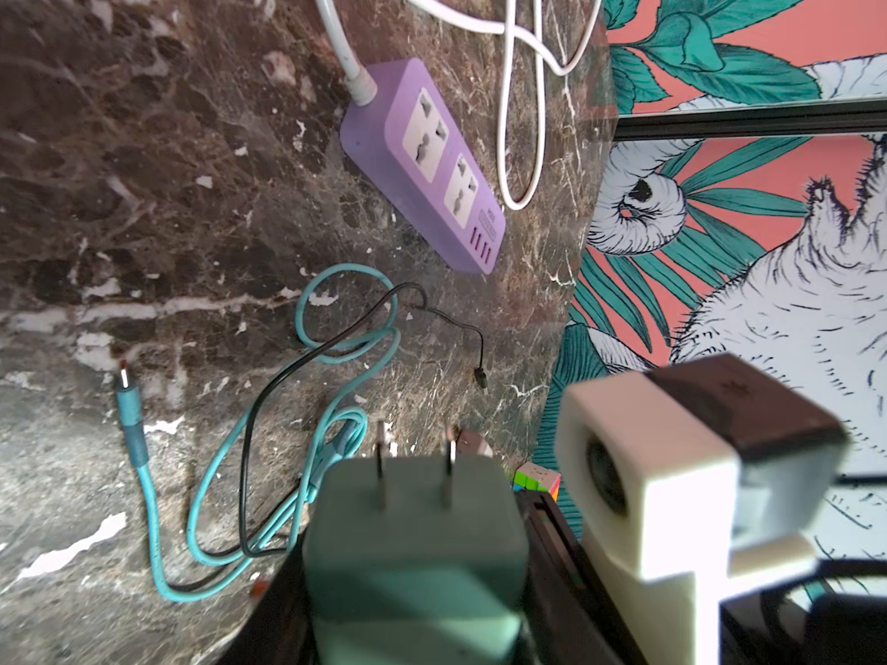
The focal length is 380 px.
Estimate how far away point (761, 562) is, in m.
0.083
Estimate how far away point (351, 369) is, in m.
0.242
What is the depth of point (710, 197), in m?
0.667
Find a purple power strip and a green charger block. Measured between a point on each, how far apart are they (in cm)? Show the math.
Purple power strip: at (403, 139), depth ≈ 19.4 cm
Green charger block: at (414, 568), depth ≈ 6.5 cm
Offset in the image plane ≈ 12.7 cm
Depth offset = 19.4 - 6.5 = 12.9 cm
Straight-line distance = sqrt(offset in the image plane^2 + depth offset^2) = sqrt(12.7^2 + 12.9^2) = 18.1 cm
